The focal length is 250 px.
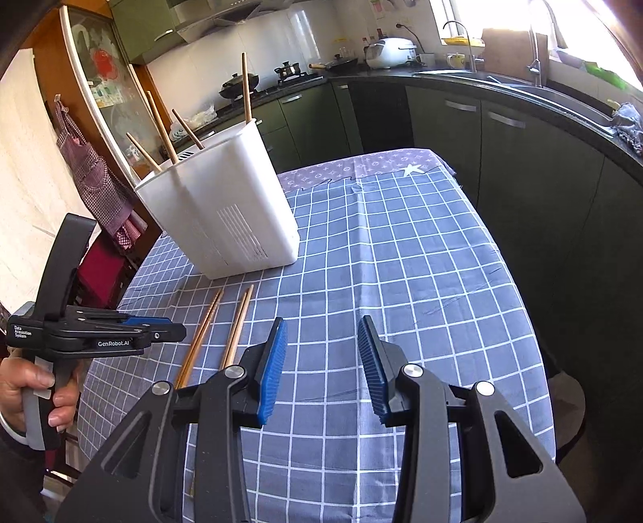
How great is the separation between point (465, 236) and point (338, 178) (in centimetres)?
22.8

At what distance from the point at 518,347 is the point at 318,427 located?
0.552 feet

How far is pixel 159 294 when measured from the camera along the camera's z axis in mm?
326

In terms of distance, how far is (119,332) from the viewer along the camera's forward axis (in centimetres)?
13.1

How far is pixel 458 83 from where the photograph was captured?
1.651 ft

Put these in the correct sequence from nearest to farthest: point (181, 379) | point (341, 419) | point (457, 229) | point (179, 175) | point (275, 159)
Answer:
point (341, 419), point (179, 175), point (181, 379), point (457, 229), point (275, 159)

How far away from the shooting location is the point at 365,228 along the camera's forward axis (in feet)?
0.931

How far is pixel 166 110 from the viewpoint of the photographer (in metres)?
1.507

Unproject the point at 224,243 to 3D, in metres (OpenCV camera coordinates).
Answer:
(-0.103, -0.024, 0.254)

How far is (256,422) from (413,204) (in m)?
0.296

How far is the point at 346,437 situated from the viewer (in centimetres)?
14.4

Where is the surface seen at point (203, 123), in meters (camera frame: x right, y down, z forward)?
(-0.878, -1.074, 1.496)

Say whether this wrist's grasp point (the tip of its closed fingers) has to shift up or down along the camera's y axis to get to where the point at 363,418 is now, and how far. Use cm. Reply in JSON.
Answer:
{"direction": "down", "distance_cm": 7.3}

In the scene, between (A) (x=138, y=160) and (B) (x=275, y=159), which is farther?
(B) (x=275, y=159)

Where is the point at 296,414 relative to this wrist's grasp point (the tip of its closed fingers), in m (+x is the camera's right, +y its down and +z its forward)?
(-0.019, 0.078, 0.037)

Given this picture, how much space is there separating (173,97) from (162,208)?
7.017 ft

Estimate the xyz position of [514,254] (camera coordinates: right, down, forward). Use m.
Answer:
(0.653, -0.036, 0.640)

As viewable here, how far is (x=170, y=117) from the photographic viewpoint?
1565 millimetres

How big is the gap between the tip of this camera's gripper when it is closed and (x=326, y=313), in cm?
9.5

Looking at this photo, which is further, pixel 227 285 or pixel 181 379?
pixel 227 285

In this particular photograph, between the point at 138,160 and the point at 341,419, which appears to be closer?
the point at 341,419

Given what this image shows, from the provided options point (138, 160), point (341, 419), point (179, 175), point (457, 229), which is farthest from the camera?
point (138, 160)

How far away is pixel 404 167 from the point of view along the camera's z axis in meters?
0.361

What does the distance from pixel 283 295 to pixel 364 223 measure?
0.128 m

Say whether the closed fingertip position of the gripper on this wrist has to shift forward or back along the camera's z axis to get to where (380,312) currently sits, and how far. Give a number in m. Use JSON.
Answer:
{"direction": "forward", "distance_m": 0.077}

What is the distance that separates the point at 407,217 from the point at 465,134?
62.1 centimetres

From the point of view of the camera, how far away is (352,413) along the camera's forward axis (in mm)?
156
